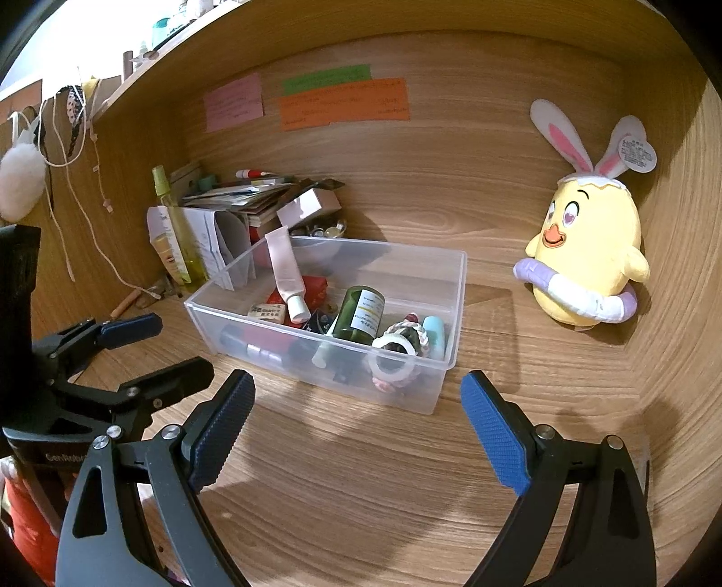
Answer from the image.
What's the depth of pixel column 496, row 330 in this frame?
About 28.2 centimeters.
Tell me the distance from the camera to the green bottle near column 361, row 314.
About 25.5 centimeters.
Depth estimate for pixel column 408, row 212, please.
About 40.0 centimeters.
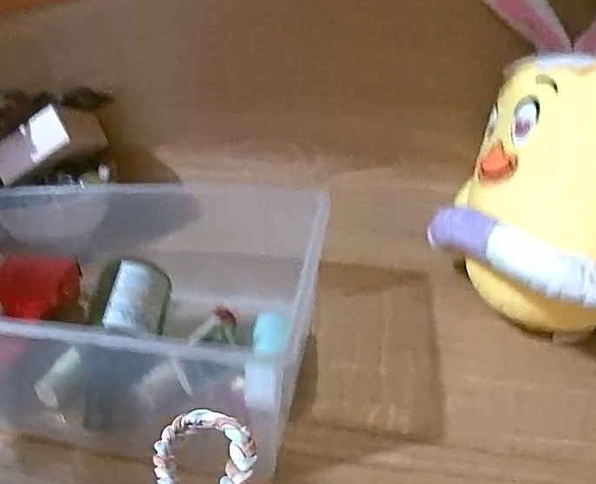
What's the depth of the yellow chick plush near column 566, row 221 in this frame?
About 26.4 centimeters.
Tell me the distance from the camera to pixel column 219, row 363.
About 18.3 centimeters.
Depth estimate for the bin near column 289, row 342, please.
About 18.8 centimeters.
